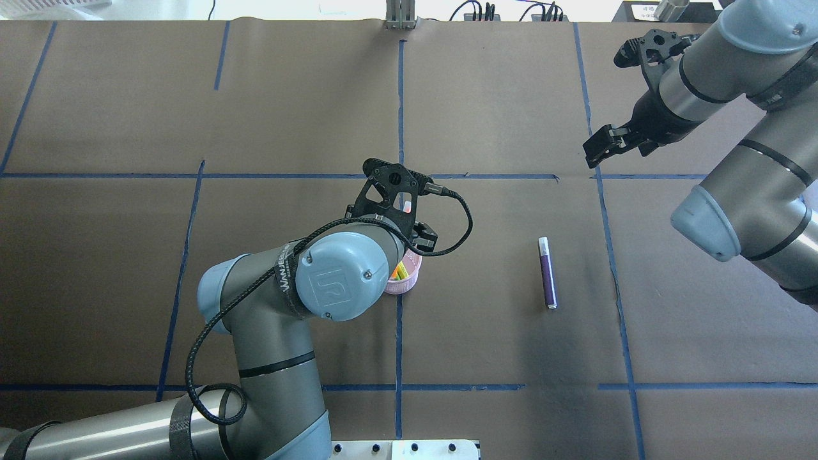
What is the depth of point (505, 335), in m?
0.789
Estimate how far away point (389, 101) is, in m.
0.963
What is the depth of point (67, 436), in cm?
43.4
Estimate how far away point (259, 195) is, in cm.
88.4
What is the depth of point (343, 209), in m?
0.869
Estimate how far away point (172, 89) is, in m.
0.971
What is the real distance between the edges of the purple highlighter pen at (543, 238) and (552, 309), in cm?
13.5
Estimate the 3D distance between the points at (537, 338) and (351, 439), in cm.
35.8
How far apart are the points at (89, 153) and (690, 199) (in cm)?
104.8
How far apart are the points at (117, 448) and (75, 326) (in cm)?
48.9
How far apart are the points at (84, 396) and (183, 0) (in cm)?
100.6
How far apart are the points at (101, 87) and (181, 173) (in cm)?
29.9
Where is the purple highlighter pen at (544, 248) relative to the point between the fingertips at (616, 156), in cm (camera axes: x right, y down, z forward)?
-7.4, 15.1, 13.1
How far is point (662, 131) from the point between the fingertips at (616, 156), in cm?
14.6
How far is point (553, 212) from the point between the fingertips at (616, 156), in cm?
19.3
